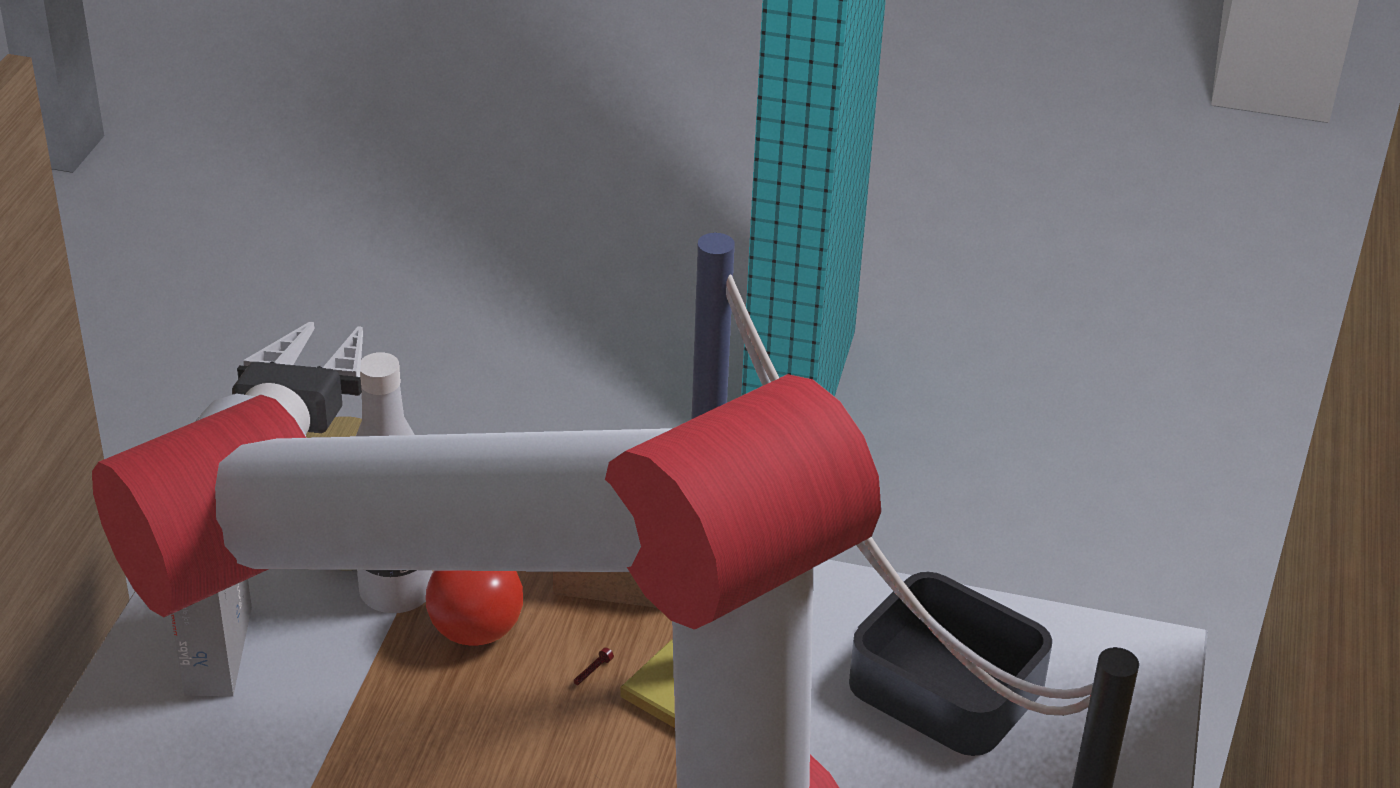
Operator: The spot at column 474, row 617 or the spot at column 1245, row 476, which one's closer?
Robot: the spot at column 474, row 617
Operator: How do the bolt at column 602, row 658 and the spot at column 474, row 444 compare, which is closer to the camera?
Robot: the spot at column 474, row 444
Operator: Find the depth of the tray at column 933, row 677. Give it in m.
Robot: 1.76 metres
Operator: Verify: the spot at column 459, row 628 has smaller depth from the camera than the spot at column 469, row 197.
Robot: yes
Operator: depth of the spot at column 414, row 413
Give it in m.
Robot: 3.29 metres
